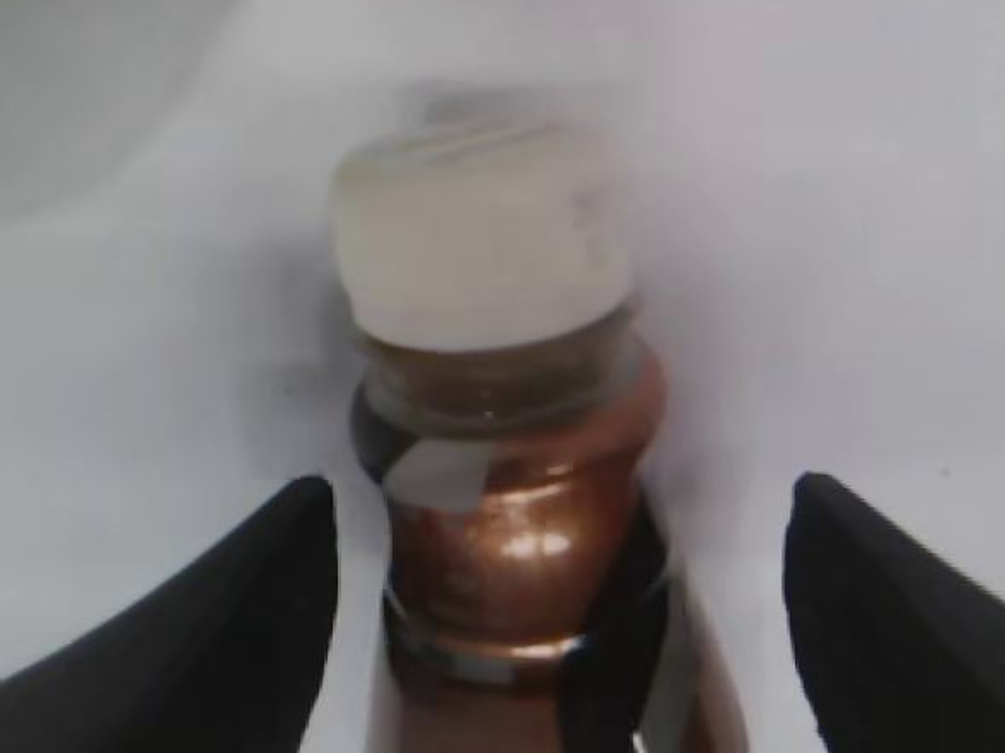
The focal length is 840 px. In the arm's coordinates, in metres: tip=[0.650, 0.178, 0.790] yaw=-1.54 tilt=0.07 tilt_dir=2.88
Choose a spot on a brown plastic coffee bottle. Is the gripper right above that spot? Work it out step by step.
Brown plastic coffee bottle: at (543, 632)
Spot straight below the gripper: (562, 535)
Offset right in the picture ≈ -0.002 m
Offset up in the picture ≈ 0.009 m (measured parallel to the ground, though from here the point appears below the landing spot)
Picture right, in the arm's axes = (cos(yaw), sin(yaw)) = (cos(-1.54), sin(-1.54)) = (0.031, -1.000)
Picture up, in the arm's axes = (-sin(yaw), cos(yaw)) = (1.000, 0.031)
Move = offset right × picture right + offset up × picture up = -0.002 × (0.031, -1.000) + 0.009 × (1.000, 0.031) = (0.009, 0.002) m
Goal = tip + move = (0.650, 0.178) + (0.009, 0.002) = (0.659, 0.180) m
Length of the move = √(0.009² + 0.002²) = 0.009 m
Lined up (within 0.02 m)? 0.009 < 0.02, so yes
